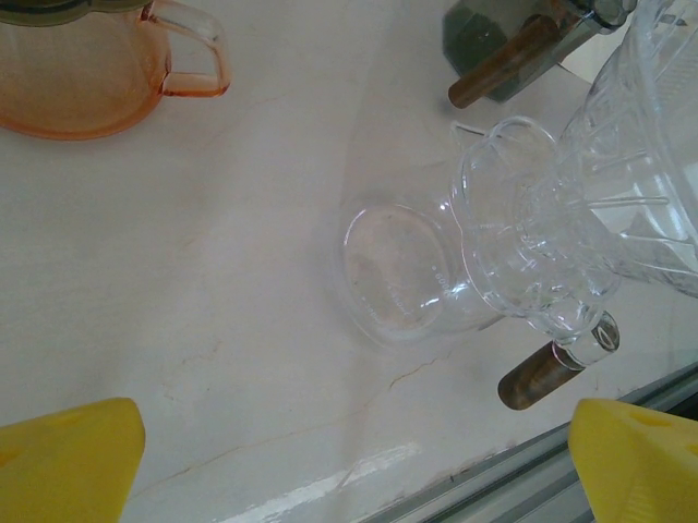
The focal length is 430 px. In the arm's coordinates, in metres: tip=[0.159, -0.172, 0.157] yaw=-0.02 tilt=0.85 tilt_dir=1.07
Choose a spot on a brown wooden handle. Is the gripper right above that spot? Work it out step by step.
Brown wooden handle: at (539, 35)
Going straight down, the gripper lands at: (224, 401)
Gap right in the picture ≈ 0.152 m
Gap up in the picture ≈ 0.209 m
Picture right, in the arm's axes = (cos(yaw), sin(yaw)) = (cos(-0.02), sin(-0.02)) = (1.000, -0.020)
Picture up, in the arm's axes = (-sin(yaw), cos(yaw)) = (0.020, 1.000)
Move = gap right · picture right + gap up · picture up = 0.152 · (1.000, -0.020) + 0.209 · (0.020, 1.000) = (0.156, 0.206) m
Target = tip + move = (0.159, -0.172) + (0.156, 0.206) = (0.315, 0.034) m
Distance to move = √(0.156² + 0.206²) = 0.258 m
Lined up (within 0.02 m)? 0.258 ≥ 0.02, so no
